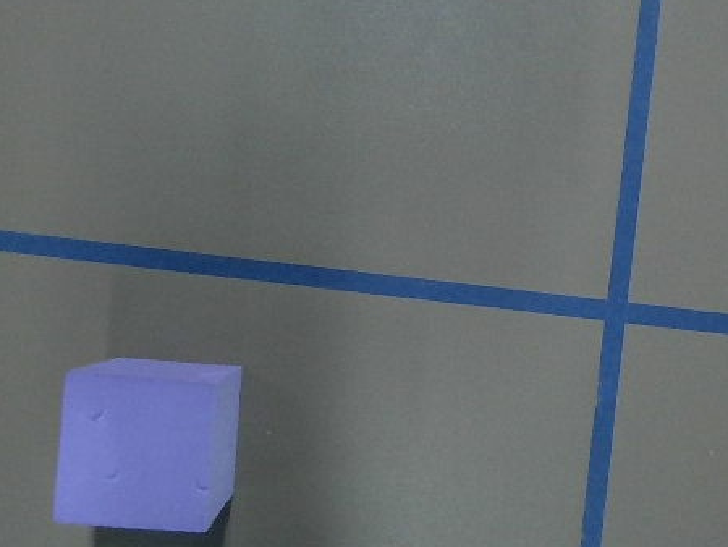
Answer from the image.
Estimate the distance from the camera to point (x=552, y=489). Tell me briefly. Close to 357mm.
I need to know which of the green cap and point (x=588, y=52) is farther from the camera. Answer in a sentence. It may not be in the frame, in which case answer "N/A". N/A
